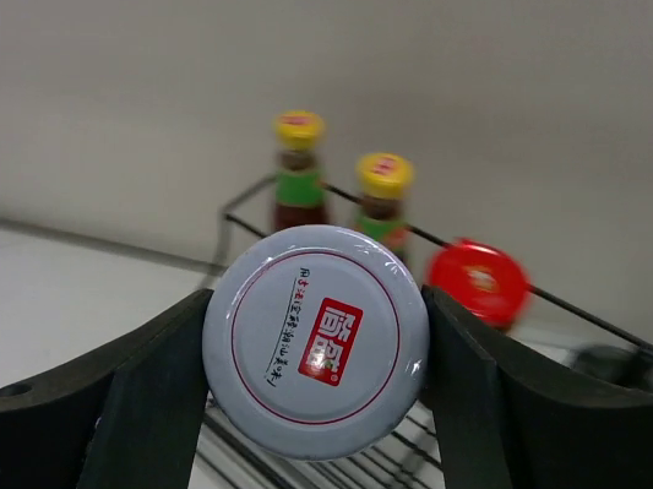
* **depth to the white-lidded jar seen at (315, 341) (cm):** 12.7
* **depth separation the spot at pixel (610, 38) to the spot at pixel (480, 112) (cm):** 7.0
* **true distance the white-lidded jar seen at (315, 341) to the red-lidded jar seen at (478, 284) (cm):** 20.0
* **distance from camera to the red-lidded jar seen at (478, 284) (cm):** 30.1
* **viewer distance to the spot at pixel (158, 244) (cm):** 70.0
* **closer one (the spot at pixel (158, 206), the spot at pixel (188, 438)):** spot at pixel (188, 438)
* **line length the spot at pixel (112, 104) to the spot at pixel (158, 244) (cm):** 21.8
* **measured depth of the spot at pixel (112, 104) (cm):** 55.0
